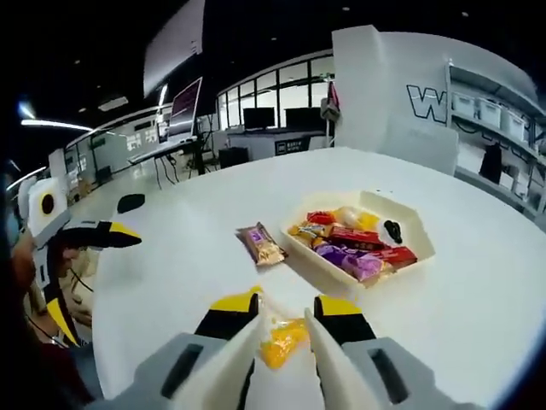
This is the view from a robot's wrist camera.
Comparing how far the container located at 409,224 and the yellow snack packet located at 281,340 are from the camera, the nearer is the yellow snack packet.
The straight-line distance between the white table located at 171,255 and the yellow snack packet located at 281,340 is 193 millimetres.
The z-distance from the camera to the purple-brown wrapped snack located at 259,243 is 218 millimetres.
